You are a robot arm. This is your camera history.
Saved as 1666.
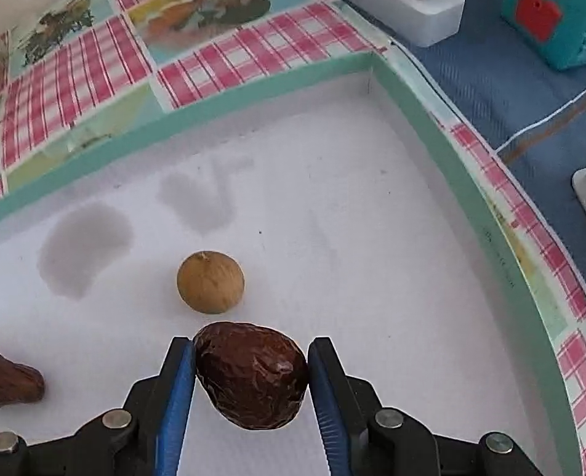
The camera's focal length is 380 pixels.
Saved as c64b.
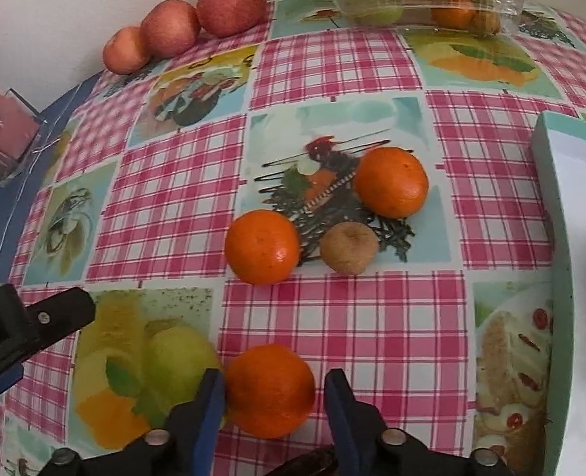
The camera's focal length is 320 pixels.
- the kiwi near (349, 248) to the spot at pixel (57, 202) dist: 298 mm
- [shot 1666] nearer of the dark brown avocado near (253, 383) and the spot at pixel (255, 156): the dark brown avocado near (253, 383)
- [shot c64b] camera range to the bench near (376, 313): 137 mm
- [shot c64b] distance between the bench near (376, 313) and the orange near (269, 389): 61 mm
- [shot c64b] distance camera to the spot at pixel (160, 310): 169 mm
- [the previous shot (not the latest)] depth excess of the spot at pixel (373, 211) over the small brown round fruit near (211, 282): 30 mm
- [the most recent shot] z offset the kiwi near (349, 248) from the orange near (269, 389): 30 mm
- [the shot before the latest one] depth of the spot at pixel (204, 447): 134 mm
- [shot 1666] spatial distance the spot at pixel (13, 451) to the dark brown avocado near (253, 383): 68 mm
